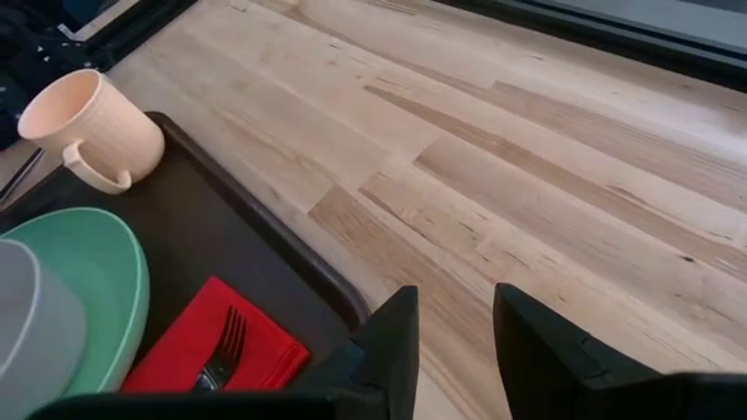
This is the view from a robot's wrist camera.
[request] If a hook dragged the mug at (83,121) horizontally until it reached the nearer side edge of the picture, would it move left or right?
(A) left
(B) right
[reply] A
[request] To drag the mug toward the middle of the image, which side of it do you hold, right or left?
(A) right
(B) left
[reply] A
